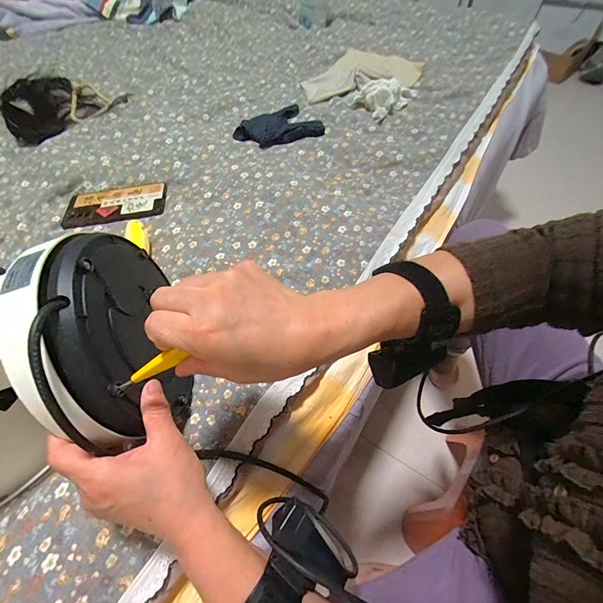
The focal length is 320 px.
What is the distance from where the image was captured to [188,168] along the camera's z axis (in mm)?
563

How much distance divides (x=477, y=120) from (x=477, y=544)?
27.10 inches

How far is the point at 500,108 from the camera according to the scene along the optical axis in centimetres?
66.2

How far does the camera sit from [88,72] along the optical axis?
30.84 inches

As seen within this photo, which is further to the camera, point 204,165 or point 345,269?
point 204,165

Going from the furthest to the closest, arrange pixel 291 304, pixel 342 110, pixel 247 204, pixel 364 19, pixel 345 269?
1. pixel 364 19
2. pixel 342 110
3. pixel 247 204
4. pixel 345 269
5. pixel 291 304

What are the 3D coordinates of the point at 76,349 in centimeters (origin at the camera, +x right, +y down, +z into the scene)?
(-16.2, 3.5, 23.0)

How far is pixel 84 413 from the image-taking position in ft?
0.776

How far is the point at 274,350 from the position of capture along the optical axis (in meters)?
0.212

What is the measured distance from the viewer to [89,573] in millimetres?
278

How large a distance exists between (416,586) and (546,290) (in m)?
0.340

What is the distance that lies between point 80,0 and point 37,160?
0.746 metres

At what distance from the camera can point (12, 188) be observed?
558 mm

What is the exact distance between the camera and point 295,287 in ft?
1.470

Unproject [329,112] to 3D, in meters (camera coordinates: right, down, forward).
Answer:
(0.055, -0.373, 0.626)

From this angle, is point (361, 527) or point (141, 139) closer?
point (141, 139)

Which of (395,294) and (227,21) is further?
(227,21)

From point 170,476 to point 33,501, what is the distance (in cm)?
17.4

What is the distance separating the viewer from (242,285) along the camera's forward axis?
221mm

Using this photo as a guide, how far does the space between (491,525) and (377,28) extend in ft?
3.188

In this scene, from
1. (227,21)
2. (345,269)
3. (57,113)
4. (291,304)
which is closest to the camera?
(291,304)

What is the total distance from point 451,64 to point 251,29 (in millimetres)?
541

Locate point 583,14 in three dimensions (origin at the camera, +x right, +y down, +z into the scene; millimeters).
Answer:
(1116, -1137, 1259)
